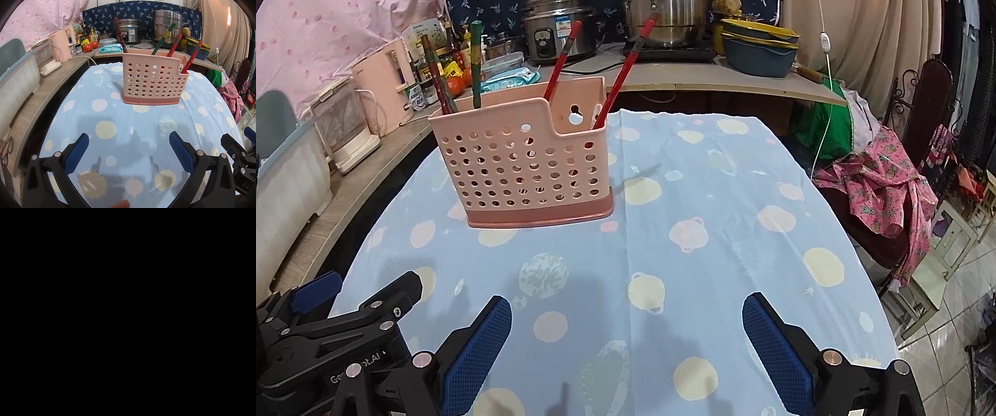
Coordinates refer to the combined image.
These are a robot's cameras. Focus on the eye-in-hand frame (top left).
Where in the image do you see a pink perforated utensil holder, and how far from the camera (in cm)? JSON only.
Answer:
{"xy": [153, 81], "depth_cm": 24.0}

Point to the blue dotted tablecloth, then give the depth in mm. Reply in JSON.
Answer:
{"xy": [121, 128], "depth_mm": 235}

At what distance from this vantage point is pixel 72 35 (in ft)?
1.494

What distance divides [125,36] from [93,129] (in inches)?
33.00

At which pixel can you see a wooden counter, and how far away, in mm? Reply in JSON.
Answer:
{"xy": [52, 76], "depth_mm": 377}

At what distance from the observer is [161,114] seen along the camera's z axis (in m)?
0.260

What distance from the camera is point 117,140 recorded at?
0.212 m

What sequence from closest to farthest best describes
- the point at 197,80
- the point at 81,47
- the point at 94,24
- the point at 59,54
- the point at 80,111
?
the point at 80,111 → the point at 197,80 → the point at 59,54 → the point at 81,47 → the point at 94,24

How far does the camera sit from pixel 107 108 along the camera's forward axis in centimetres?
27.8

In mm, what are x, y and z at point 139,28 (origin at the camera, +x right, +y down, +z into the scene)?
(103, -706, 717)

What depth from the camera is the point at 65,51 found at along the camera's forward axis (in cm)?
49.7

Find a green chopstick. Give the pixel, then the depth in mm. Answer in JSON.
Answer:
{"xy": [163, 38], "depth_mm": 152}

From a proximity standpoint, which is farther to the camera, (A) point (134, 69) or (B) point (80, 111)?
(B) point (80, 111)

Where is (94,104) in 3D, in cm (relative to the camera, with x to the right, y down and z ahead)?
(-10.4, 0.1, 28.9)

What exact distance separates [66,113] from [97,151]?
0.166 metres

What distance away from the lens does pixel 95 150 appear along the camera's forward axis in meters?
0.194

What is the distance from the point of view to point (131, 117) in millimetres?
256

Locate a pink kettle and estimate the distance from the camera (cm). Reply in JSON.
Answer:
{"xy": [63, 45], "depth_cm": 46.1}

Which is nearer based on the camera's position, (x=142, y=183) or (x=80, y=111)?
(x=142, y=183)

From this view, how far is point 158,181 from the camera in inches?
5.63

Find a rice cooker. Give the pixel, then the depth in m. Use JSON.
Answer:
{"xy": [129, 33], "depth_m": 0.718}

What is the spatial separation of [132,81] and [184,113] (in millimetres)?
179

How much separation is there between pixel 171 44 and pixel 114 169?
0.927 metres
